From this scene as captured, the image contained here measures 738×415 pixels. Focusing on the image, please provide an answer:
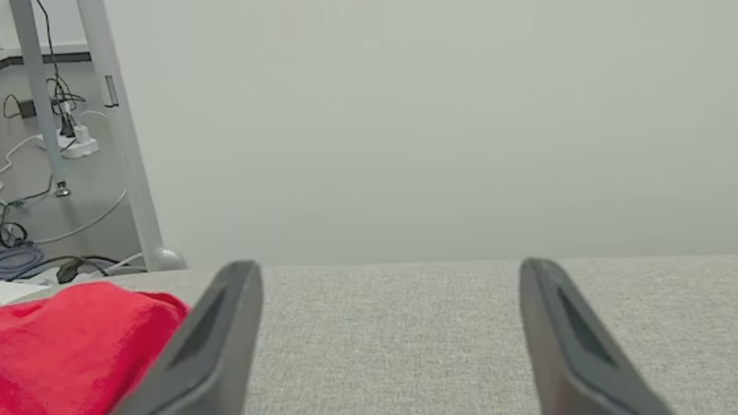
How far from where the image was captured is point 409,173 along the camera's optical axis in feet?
2.318

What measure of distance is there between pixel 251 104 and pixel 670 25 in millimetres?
421

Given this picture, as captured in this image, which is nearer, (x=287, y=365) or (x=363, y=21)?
(x=287, y=365)

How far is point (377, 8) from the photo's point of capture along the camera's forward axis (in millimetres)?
631

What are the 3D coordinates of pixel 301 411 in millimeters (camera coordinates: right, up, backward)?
(-35, -107, -331)

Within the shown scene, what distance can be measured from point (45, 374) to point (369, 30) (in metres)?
0.472

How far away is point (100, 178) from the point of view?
1.751 m

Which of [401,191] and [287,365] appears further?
[401,191]

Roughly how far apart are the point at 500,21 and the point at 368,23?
127 mm

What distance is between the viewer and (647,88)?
25.32 inches

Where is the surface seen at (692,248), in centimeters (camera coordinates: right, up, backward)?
(36.0, -4.5, -71.6)

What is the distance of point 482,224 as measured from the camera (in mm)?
727

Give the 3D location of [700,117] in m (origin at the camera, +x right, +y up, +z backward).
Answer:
(0.334, 0.091, -0.652)

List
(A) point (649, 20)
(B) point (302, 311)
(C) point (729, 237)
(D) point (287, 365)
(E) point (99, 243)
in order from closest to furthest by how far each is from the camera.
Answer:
(D) point (287, 365), (B) point (302, 311), (A) point (649, 20), (C) point (729, 237), (E) point (99, 243)

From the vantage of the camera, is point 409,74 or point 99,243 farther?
point 99,243

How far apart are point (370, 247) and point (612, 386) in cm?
67.6

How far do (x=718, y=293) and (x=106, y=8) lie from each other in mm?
608

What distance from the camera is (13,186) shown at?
1.724 metres

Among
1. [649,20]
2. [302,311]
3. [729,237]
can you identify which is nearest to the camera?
[302,311]

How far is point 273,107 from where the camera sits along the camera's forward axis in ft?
2.253

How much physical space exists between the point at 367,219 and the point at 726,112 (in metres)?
0.387

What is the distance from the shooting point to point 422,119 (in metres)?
0.677

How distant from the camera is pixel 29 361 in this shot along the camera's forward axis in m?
0.259
